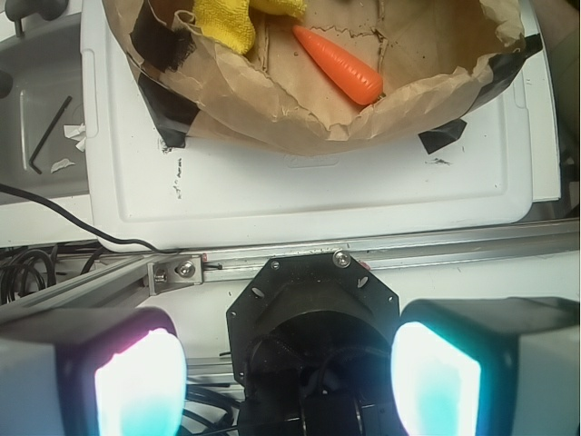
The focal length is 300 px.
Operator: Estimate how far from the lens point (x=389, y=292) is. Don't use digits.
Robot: twenty-nine centimetres
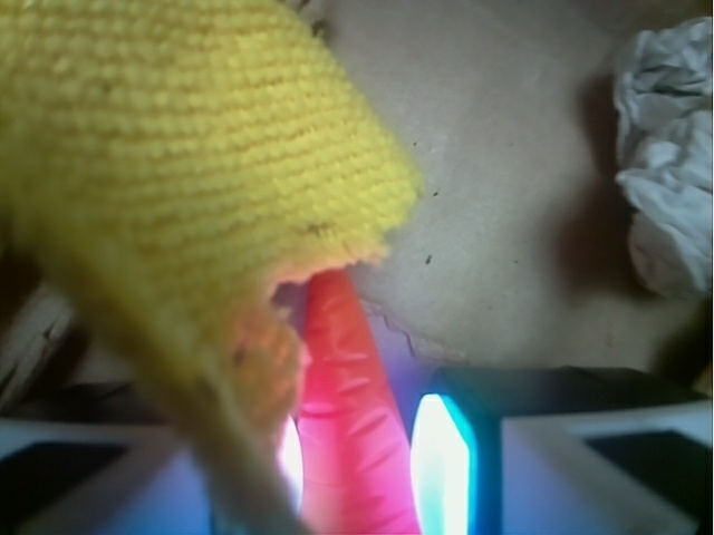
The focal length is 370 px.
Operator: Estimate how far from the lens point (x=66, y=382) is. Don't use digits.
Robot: five centimetres
